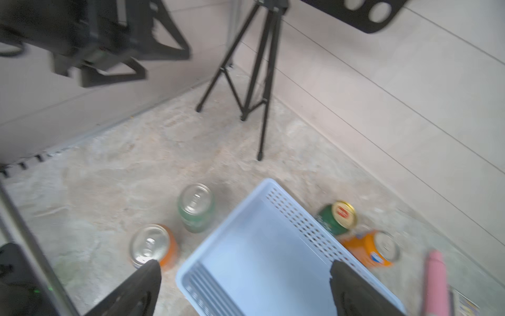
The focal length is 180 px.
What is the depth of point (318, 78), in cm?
52.3
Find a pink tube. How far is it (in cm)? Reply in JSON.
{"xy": [435, 285], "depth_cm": 41.5}
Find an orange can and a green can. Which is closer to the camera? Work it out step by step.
Orange can: at (372, 246), depth: about 33.5 cm
Green can: at (195, 202), depth: about 30.3 cm
Compare the depths: 30.3 < 33.5
Answer: green can
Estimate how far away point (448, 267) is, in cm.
46.5
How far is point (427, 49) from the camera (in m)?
0.364
